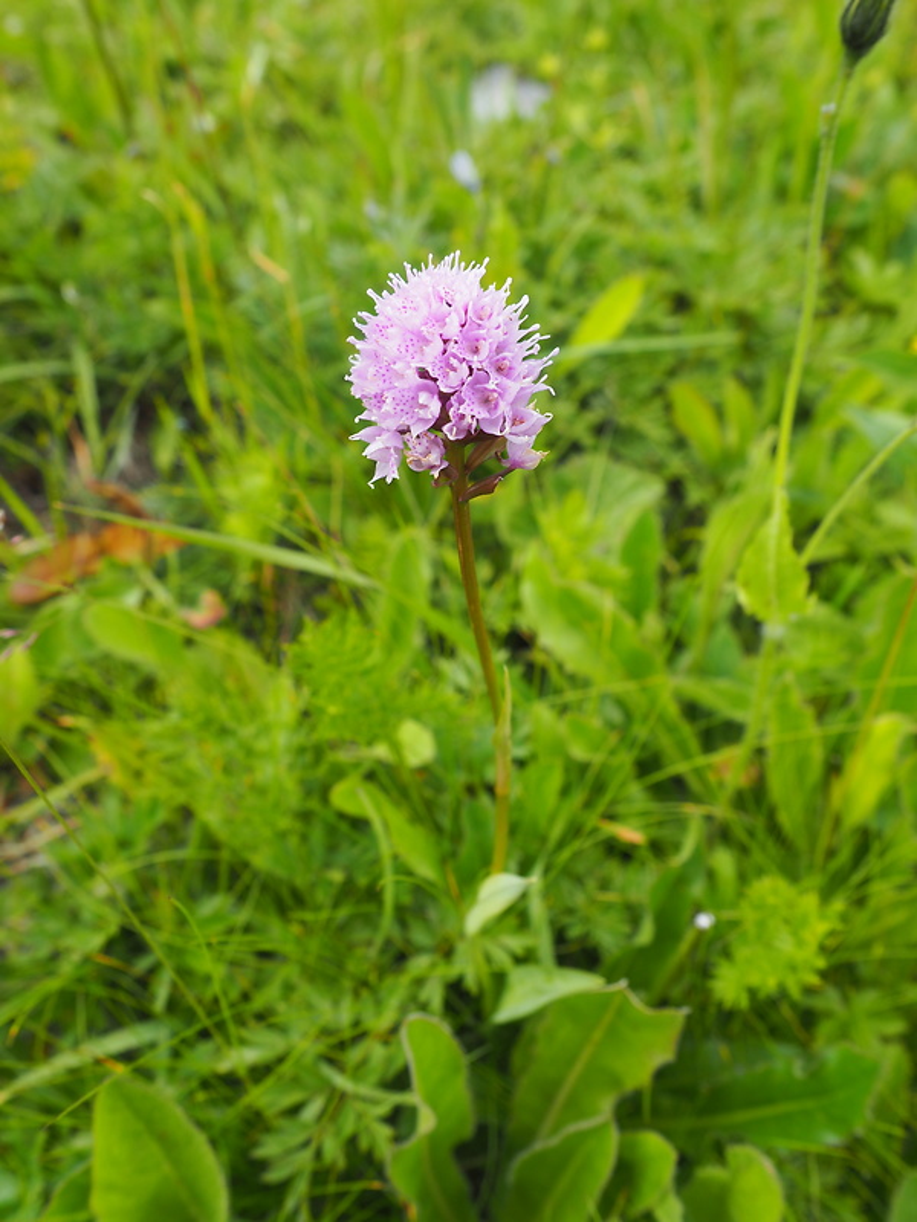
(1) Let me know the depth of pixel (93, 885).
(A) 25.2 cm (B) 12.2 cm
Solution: A
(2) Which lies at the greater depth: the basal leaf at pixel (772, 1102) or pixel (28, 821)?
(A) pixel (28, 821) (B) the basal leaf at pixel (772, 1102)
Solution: A
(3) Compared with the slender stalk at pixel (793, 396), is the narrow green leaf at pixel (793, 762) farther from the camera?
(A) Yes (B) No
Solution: A
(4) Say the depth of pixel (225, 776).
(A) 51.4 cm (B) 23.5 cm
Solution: B
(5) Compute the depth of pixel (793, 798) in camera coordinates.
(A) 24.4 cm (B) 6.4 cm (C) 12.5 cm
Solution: A
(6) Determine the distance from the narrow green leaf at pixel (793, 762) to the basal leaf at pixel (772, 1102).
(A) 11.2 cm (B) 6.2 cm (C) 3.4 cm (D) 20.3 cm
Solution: B
